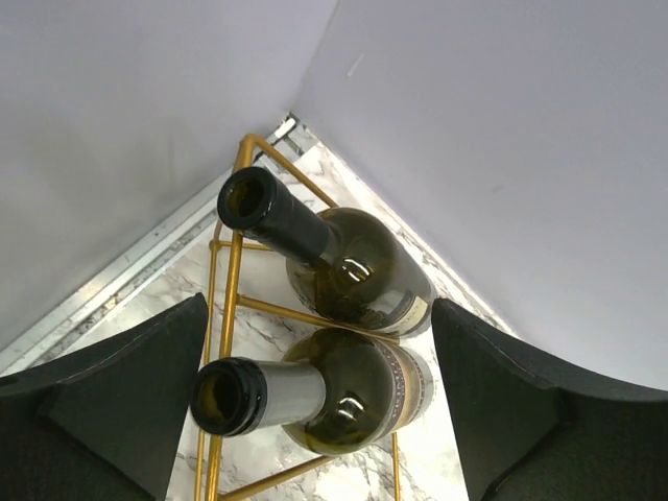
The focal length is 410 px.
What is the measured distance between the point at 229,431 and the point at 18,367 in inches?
11.06

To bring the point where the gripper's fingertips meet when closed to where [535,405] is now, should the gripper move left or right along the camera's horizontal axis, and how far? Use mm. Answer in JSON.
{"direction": "right", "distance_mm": 43}

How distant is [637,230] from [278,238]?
29.7 centimetres

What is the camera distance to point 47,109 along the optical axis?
17.2 cm

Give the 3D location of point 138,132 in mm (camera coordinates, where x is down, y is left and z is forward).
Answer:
(-75, 120, 245)

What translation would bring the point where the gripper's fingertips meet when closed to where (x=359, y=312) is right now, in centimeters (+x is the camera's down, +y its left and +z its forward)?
(1.7, -2.1, 10.8)

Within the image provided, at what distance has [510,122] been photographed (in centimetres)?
32.3

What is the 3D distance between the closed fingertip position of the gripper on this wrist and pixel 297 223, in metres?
0.051

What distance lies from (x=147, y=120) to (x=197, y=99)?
0.144 ft

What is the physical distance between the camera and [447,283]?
486 mm

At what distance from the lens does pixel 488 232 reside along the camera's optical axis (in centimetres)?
42.2

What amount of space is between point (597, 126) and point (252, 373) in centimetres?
28.6

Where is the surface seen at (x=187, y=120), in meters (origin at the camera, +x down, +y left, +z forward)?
(-0.095, 0.106, 0.286)

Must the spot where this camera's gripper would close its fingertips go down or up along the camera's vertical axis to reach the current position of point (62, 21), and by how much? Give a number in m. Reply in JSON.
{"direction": "up", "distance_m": 0.103}

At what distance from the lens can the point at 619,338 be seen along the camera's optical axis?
1.338 feet

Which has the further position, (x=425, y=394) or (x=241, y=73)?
(x=425, y=394)

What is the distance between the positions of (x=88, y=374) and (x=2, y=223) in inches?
7.09

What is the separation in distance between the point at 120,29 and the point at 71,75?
2.8cm

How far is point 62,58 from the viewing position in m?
0.158

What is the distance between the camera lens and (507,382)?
0.086m

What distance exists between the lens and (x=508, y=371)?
0.085 meters

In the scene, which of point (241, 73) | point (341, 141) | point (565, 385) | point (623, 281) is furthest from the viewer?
point (341, 141)

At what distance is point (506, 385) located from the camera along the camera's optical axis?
0.086 m

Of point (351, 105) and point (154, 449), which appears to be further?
point (351, 105)

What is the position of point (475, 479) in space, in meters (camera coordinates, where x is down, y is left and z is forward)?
(0.058, -0.036, 0.105)

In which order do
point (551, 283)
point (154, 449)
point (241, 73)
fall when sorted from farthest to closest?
point (551, 283) > point (241, 73) > point (154, 449)

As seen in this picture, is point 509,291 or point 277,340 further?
point 509,291
